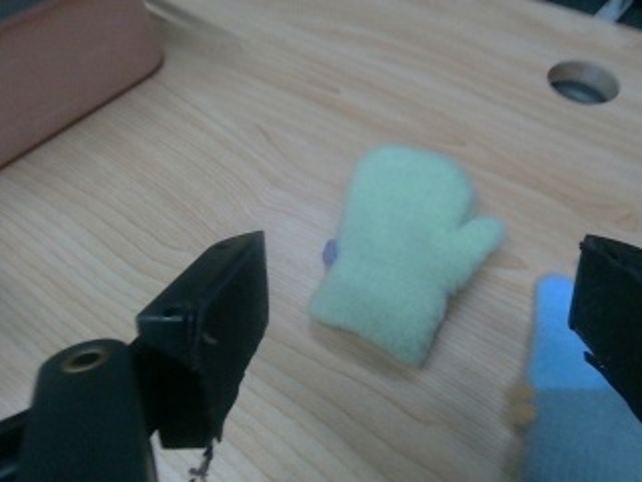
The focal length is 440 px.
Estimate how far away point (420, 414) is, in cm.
18.8
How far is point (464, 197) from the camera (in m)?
0.22
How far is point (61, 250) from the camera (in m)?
0.24
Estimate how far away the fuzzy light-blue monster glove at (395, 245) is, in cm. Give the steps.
Physical size ~ 7.1 cm
Edges: (341, 219), (468, 280)
Apparent size = sqrt((468 - 341)**2 + (280 - 219)**2) = 141 px
Distance = focal length * physical size / apparent size = 440 * 7.1 / 141 = 22.2 cm
